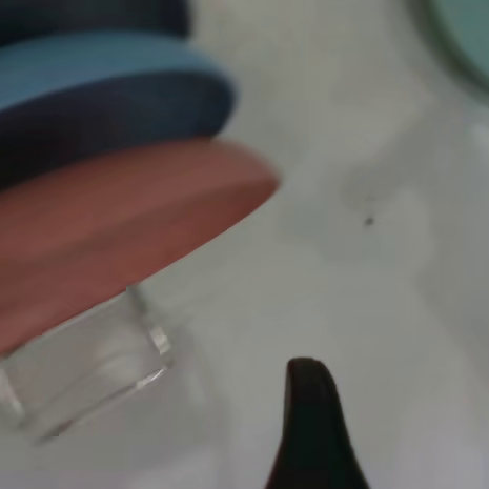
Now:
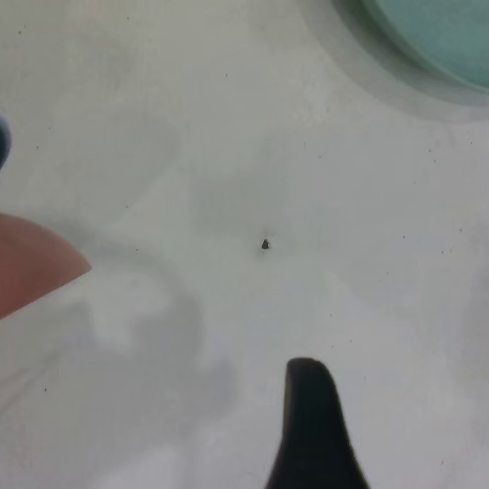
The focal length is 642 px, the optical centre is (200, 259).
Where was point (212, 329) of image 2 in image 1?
[330, 285]
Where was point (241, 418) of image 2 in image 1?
[351, 353]
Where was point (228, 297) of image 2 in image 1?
[342, 261]
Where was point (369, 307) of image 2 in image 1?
[453, 276]
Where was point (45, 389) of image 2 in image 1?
[211, 318]
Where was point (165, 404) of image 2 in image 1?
[295, 337]
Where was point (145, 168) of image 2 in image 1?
[282, 165]
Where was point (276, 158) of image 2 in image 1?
[378, 159]
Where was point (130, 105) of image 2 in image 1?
[272, 120]
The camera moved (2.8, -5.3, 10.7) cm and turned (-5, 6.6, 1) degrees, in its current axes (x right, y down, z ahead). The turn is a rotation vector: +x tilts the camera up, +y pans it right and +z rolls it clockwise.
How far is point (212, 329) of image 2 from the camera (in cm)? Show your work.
In image 1: (330, 285)
Lens distortion: small
Without the rotation = (330, 285) rotated by (5, -6.6, -1) degrees = (254, 227)
Parallax in y = 227 − 329 = -102 px
Pixels from centre = 227 − 259 = -32 px
Depth = (focal length × move down − pixels from centre × move ahead) / parallax = (642 × (-5.3) − (-32) × 10.7) / (-102) = (-3402.6 − (-342.4)) / (-102) = -3060.2 / (-102) = 30.0 cm
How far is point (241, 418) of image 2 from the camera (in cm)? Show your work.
In image 1: (351, 353)
Lens distortion: small
Without the rotation = (351, 353) rotated by (5, -6.6, -1) degrees = (275, 293)
Parallax in y = 293 − 418 = -125 px
Pixels from centre = 293 − 259 = 34 px
Depth = (focal length × move down − pixels from centre × move ahead) / parallax = (642 × (-5.3) − 34 × 10.7) / (-125) = (-3402.6 − 363.8) / (-125) = -3766.4 / (-125) = 30.1 cm
